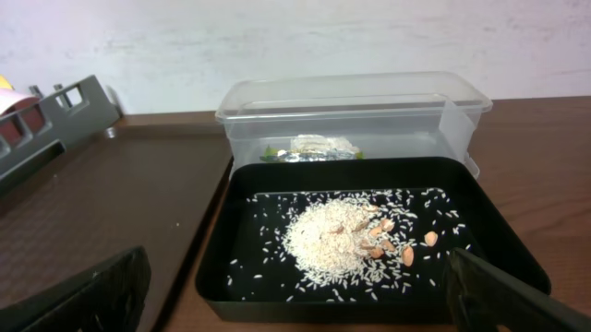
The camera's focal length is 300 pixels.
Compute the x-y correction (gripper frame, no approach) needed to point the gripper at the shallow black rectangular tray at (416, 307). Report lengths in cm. 9.0 centimetres right, 11.4 centimetres down.
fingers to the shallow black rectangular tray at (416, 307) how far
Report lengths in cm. Around 16.8 centimetres.
